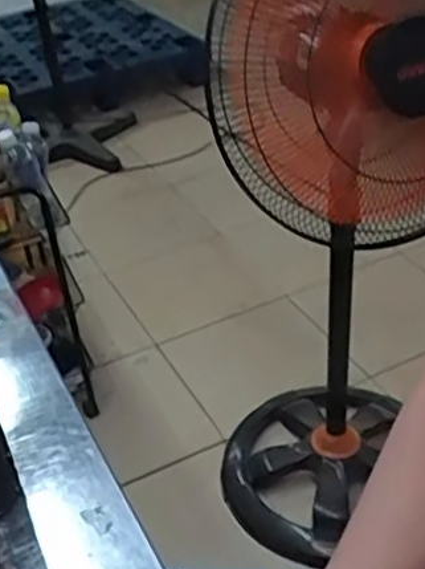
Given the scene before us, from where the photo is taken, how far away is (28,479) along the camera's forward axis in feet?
2.089

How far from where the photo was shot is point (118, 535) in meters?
0.596

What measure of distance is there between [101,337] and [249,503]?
2.020 ft

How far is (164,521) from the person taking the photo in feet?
4.653

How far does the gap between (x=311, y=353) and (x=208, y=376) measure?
282 mm

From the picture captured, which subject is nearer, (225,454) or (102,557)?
(102,557)

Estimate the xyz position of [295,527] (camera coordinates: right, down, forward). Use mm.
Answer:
(159, 461, 1406)

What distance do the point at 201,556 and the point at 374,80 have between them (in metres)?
0.895

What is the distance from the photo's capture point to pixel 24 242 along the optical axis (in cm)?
145.2

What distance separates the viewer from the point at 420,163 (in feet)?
3.266

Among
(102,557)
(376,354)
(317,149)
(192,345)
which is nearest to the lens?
(102,557)

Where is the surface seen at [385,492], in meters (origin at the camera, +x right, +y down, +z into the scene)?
(0.105, 0.126, 0.448)

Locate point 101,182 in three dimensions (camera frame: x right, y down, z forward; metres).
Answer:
(-0.368, -0.336, 2.522)

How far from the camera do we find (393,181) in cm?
100.9

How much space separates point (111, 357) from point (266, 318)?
419mm

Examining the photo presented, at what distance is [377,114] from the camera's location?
0.963 metres

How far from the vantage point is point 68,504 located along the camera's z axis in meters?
0.618

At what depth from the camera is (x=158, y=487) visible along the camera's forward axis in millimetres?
1487

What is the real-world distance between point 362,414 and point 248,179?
27.47 inches

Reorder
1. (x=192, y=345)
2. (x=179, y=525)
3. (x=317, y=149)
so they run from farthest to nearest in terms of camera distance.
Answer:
(x=192, y=345) → (x=179, y=525) → (x=317, y=149)

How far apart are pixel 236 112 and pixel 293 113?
122 millimetres

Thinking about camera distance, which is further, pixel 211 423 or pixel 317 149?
pixel 211 423

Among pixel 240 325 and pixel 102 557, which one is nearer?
pixel 102 557
